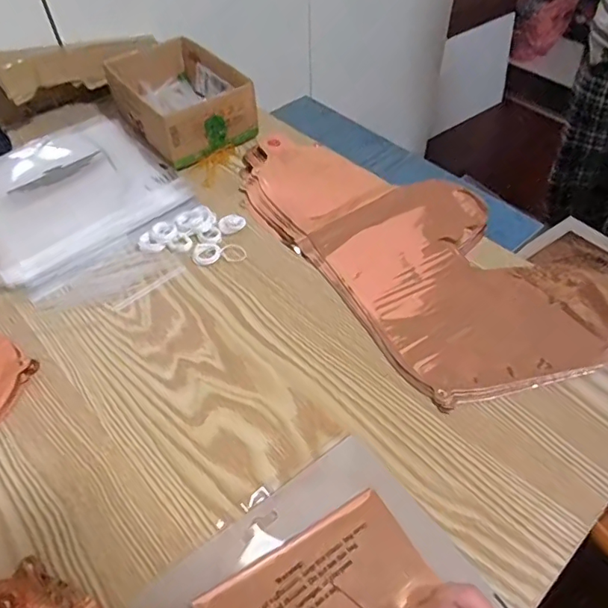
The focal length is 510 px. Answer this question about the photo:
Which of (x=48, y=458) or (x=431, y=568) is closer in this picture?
(x=431, y=568)

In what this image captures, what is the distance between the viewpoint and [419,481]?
368mm

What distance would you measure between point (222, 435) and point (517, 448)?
0.23 metres

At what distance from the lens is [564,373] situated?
1.377 ft

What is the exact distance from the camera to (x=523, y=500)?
1.177ft

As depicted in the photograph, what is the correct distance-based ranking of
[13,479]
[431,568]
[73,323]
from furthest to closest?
[73,323], [13,479], [431,568]

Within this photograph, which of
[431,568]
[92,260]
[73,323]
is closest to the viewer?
[431,568]

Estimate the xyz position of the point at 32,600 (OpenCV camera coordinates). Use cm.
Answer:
(-17.3, 18.9, 32.2)

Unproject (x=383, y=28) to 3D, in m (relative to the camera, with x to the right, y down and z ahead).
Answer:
(0.214, -0.740, 1.359)

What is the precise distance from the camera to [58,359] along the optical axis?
44.8 cm

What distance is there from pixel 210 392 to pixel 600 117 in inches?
36.42

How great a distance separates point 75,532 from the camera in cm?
35.3

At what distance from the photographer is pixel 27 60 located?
25.28 inches

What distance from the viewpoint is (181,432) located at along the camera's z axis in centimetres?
39.9

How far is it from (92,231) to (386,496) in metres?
0.41

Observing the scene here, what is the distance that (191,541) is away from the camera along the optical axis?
0.35m

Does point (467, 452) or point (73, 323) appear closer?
point (467, 452)

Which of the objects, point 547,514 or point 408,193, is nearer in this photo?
point 547,514

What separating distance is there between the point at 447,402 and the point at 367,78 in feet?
4.41

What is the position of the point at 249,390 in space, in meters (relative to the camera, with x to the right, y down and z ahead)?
(-0.046, 0.072, 0.422)

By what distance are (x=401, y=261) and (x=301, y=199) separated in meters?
0.14

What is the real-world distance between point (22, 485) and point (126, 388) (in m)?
0.10

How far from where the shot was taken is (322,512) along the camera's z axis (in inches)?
13.90
